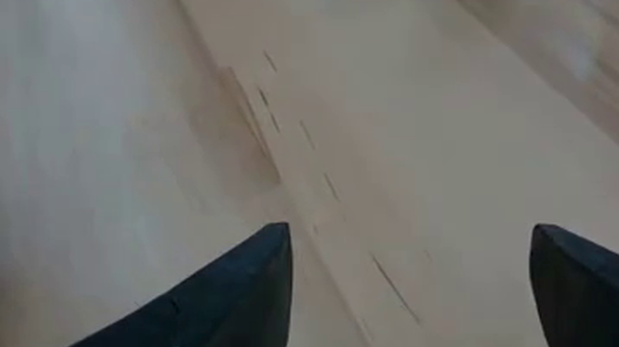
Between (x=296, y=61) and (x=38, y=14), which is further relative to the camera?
(x=38, y=14)

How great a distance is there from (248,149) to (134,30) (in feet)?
0.339

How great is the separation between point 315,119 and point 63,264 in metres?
0.099

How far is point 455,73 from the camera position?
22.3cm

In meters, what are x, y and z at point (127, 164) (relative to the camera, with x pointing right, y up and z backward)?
(-0.066, 0.004, -0.215)

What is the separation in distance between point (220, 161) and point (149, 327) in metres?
0.144

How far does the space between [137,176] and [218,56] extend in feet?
0.229

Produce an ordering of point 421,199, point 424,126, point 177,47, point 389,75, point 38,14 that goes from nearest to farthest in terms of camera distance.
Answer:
point 421,199 → point 424,126 → point 389,75 → point 177,47 → point 38,14

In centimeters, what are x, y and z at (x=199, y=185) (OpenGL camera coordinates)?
(-3.8, -0.4, -20.4)

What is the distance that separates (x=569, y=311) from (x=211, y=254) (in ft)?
0.397

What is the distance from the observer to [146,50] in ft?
0.854

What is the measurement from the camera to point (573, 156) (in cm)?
18.8

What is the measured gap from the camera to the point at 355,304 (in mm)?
166

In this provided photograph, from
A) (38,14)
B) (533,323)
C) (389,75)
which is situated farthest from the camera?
(38,14)

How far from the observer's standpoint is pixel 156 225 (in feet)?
0.640

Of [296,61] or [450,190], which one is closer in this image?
[450,190]

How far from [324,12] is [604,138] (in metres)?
0.136

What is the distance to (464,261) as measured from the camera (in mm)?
169

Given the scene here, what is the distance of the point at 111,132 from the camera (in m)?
0.228

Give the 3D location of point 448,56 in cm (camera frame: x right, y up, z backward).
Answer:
(5.9, 5.0, -23.0)

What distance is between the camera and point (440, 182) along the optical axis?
0.621 ft

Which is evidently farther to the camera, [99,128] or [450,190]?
[99,128]

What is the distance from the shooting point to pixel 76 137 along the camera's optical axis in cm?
22.8
